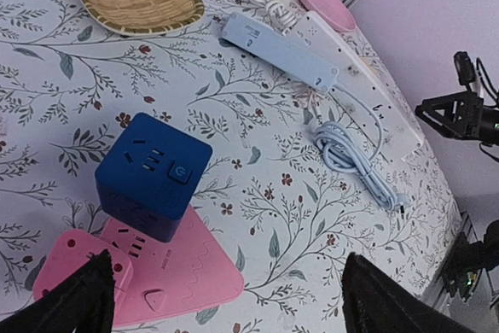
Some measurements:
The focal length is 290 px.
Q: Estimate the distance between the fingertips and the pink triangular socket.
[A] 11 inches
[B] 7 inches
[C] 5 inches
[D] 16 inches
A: C
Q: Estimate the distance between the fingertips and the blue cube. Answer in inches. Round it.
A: 3 inches
